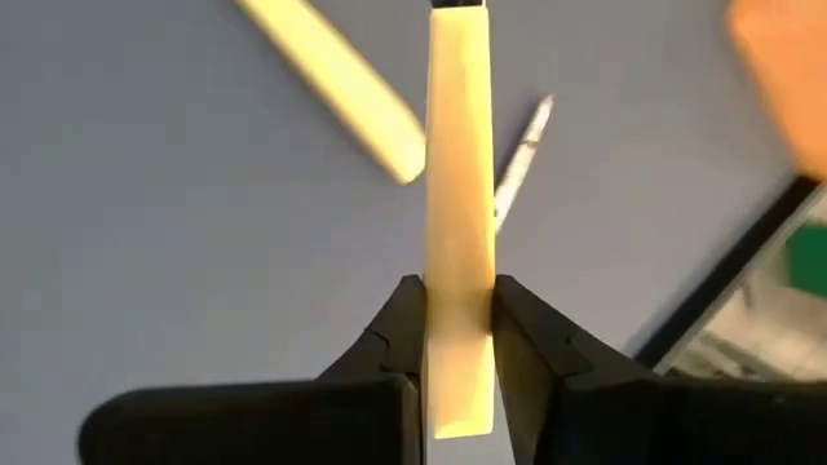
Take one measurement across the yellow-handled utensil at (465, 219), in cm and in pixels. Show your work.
Real span: about 1.6 cm
Opposite edges: (427, 219), (496, 220)
Apparent span = sqrt((496 - 427)^2 + (220 - 219)^2) = 69 px
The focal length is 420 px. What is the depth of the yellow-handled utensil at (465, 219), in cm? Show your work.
Depth = focal length * real span / apparent span = 420 * 1.6 / 69 = 9.7 cm
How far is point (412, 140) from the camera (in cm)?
17.0
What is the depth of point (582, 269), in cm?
27.6
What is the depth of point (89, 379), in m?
0.156
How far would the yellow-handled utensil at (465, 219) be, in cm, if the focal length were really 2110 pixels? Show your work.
Depth = focal length * real span / apparent span = 2110 * 1.6 / 69 = 48.9 cm
